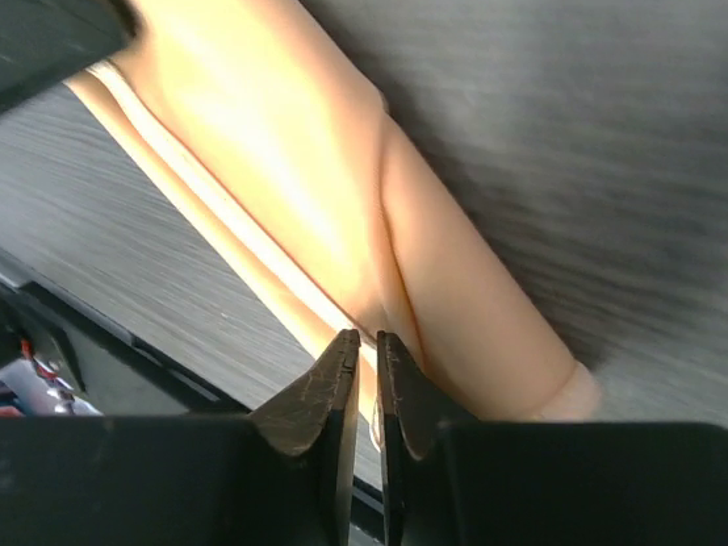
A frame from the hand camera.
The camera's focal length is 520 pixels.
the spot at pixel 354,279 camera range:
130mm
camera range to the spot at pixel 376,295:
126mm
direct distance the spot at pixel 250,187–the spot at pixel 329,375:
64mm
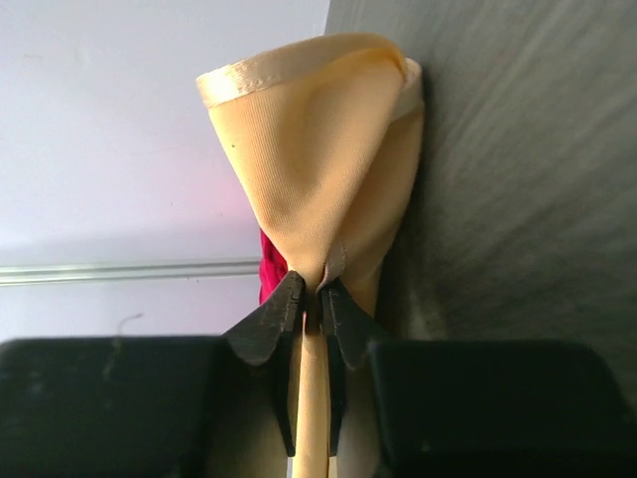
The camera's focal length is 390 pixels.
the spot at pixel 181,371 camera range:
34mm
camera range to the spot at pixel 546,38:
80mm
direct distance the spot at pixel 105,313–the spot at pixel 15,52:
541mm
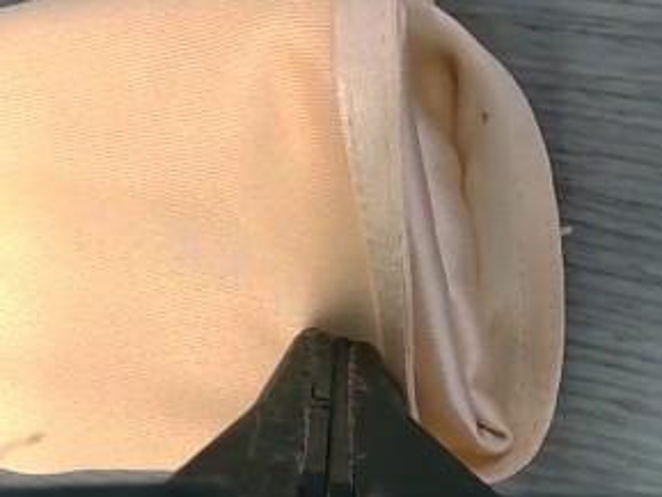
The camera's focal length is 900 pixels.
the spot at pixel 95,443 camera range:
157mm
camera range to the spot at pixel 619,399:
145mm
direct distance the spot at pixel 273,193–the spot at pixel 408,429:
49mm
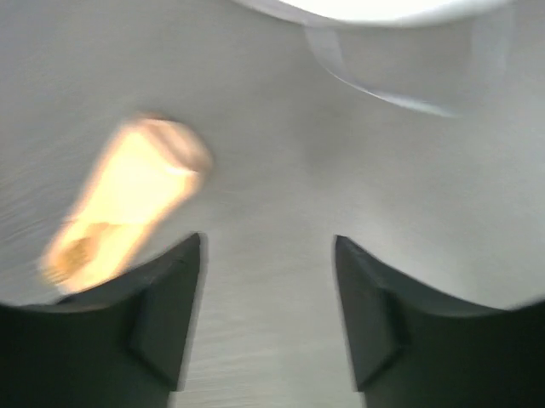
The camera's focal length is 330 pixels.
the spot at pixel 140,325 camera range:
82mm
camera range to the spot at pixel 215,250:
338mm
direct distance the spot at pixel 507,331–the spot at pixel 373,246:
243mm
